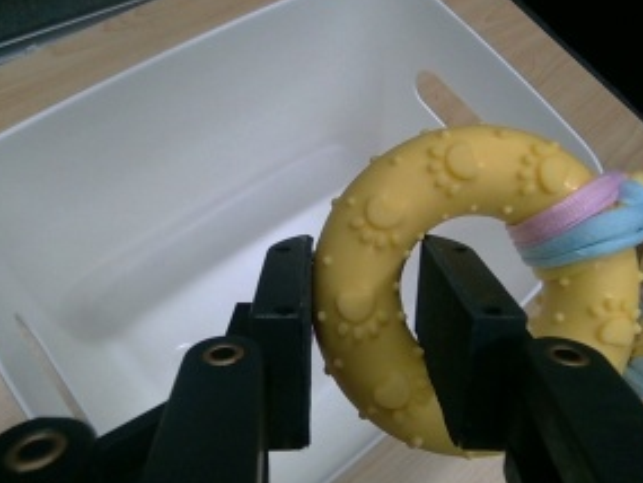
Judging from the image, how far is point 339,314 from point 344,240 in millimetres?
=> 14 mm.
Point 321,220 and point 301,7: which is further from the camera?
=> Point 321,220.
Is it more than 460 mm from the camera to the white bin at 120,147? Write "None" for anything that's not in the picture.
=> Nope.
